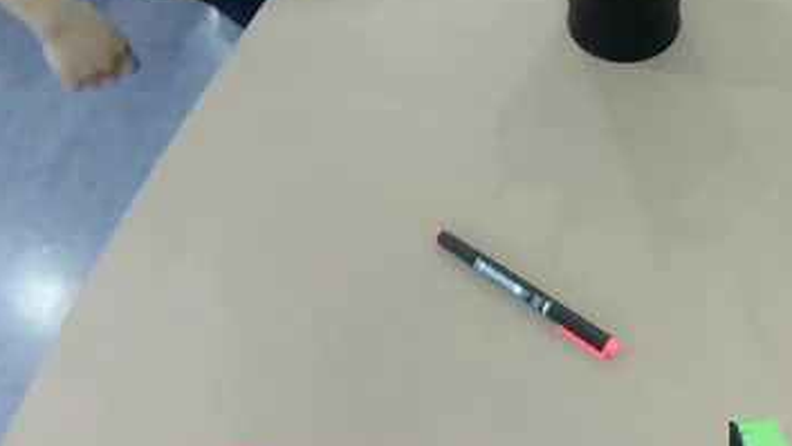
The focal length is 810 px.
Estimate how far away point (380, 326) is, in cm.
50.2
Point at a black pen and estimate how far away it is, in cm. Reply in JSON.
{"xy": [588, 335], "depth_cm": 47.5}
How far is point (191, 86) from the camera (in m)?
1.83
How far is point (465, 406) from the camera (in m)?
0.47
